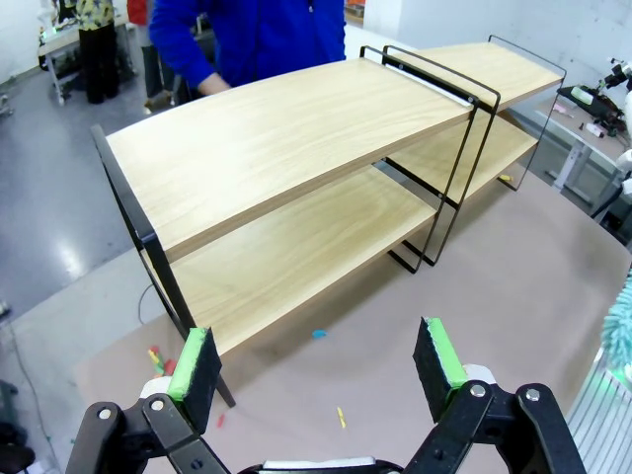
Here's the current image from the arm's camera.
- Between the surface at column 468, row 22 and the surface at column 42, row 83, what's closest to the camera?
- The surface at column 468, row 22.
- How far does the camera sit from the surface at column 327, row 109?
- 36.7 centimetres.
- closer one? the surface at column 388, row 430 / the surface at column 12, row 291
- The surface at column 388, row 430.
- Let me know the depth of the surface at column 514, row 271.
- 66.4 centimetres.
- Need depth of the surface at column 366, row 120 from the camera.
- 35.6 centimetres.
